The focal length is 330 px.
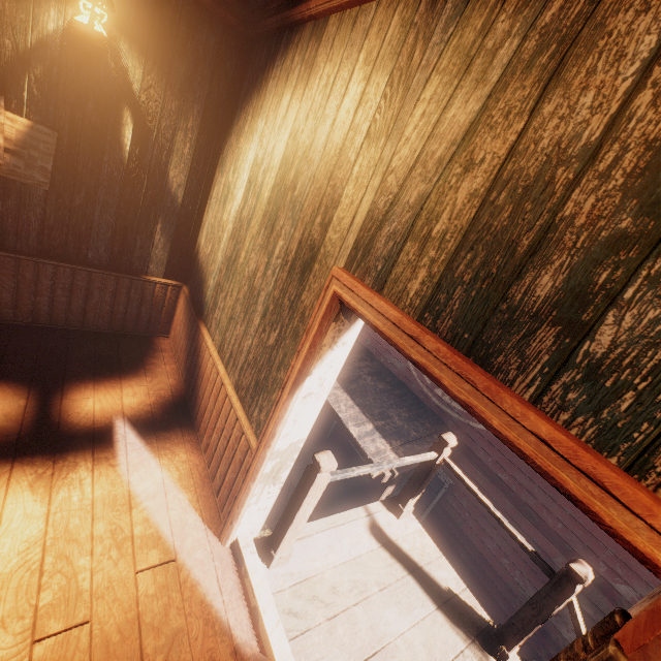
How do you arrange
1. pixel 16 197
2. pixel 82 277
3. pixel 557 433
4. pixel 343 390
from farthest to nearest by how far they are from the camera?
pixel 343 390 → pixel 82 277 → pixel 16 197 → pixel 557 433

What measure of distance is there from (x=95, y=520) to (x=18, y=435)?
1.04 meters

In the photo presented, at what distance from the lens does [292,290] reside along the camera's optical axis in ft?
7.64

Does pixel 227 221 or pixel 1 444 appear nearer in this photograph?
pixel 1 444

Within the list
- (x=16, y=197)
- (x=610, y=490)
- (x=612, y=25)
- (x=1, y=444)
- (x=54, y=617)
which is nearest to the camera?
(x=610, y=490)

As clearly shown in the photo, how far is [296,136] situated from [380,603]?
3880mm

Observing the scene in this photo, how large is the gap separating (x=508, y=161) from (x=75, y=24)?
3.75 meters

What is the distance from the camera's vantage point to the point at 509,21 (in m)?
1.29

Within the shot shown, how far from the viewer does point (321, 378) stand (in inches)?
83.7

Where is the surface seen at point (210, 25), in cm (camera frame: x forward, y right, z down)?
(333, -121, -307)

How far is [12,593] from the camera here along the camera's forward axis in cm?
189

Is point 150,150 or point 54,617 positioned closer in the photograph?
point 54,617

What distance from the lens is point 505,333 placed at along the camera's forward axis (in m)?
1.17

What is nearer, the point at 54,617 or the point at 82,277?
the point at 54,617

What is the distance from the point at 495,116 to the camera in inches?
50.9

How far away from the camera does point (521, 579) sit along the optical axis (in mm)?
6066

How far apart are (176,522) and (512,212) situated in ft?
9.95

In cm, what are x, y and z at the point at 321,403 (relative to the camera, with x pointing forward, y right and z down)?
(226, -6, 50)

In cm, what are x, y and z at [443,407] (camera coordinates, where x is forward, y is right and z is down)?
(765, 262, 178)

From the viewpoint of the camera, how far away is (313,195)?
2.26 m

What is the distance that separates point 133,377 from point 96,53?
3.17m

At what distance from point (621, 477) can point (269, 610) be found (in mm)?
2371

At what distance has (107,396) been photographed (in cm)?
341
